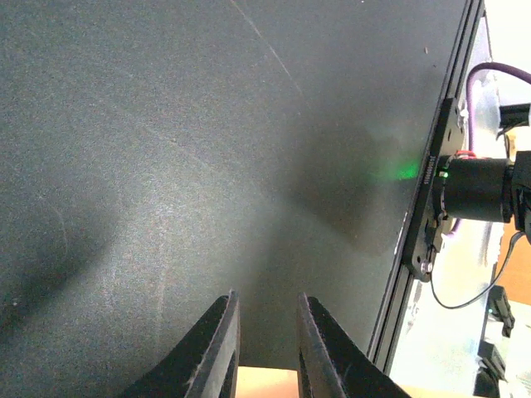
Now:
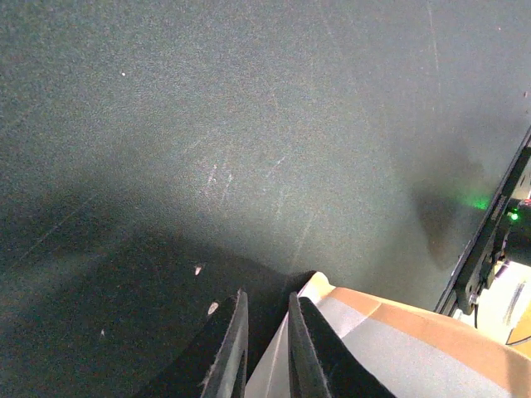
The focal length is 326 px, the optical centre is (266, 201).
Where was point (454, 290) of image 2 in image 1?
[403, 265]
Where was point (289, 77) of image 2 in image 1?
[59, 167]
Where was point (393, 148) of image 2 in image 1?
[256, 173]
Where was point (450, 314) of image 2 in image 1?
[406, 289]
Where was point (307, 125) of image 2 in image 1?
[111, 203]
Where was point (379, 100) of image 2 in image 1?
[212, 136]
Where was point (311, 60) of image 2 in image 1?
[85, 137]
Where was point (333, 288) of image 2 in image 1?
hidden
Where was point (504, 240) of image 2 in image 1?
[442, 201]
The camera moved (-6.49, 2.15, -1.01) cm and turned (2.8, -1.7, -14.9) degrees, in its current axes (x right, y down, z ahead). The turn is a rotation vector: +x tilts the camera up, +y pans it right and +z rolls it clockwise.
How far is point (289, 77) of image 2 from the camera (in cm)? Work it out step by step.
Match in image 1: (59, 167)
Lens distortion: small
Without the rotation = (59, 167) rotated by (-2.8, 1.7, 14.9) degrees = (87, 134)
Parallax in x = 87 - 289 = -202 px
Pixels from centre = 87 - 266 = -179 px
Depth = (focal length · move right - pixels from centre · move ahead) / parallax = (326 · (-6.49) - (-179) · (-1.01)) / (-202) = (-2115.74 - 180.79) / (-202) = -2296.53 / (-202) = 11.4 cm
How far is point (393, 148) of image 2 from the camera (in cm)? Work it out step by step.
Match in image 1: (256, 173)
Lens distortion: small
Without the rotation = (256, 173) rotated by (-2.8, 1.7, 14.9) degrees = (271, 188)
Parallax in x = 271 - 393 = -122 px
Pixels from centre = 271 - 266 = 5 px
Depth = (focal length · move right - pixels from centre · move ahead) / parallax = (326 · (-6.49) - 5 · (-1.01)) / (-122) = (-2115.74 - (-5.05)) / (-122) = -2110.69 / (-122) = 17.3 cm
